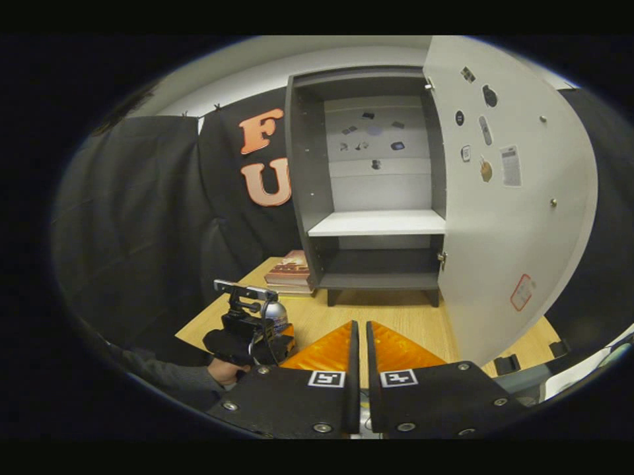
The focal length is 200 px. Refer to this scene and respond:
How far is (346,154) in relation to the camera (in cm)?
73.6

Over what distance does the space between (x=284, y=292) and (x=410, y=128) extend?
898 millimetres

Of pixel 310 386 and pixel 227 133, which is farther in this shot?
pixel 227 133

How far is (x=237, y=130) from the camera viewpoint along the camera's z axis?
87.7 cm

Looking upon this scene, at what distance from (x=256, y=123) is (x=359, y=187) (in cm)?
72.8

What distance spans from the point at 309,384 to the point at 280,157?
1051mm

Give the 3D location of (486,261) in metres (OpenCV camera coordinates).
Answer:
(0.260, 0.037, 0.224)

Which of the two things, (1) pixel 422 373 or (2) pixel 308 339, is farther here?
(2) pixel 308 339

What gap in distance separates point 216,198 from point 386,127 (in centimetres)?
97.5

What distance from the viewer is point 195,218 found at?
1.061 meters

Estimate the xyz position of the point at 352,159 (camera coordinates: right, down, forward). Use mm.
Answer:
(128, -360, 738)

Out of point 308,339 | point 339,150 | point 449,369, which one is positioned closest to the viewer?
point 449,369

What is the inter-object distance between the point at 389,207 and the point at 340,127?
1.453 ft

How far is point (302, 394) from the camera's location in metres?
0.051

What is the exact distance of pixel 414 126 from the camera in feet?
1.980

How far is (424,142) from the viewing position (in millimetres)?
617

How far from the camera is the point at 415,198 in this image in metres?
0.725

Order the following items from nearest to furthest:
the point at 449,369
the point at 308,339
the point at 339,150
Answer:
the point at 449,369 → the point at 308,339 → the point at 339,150

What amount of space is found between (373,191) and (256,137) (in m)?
0.723

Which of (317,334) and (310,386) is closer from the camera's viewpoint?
(310,386)

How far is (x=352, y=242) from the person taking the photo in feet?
2.831

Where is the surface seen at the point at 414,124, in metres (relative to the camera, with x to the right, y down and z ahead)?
(0.351, -0.537, 0.599)

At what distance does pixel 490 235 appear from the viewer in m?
0.210
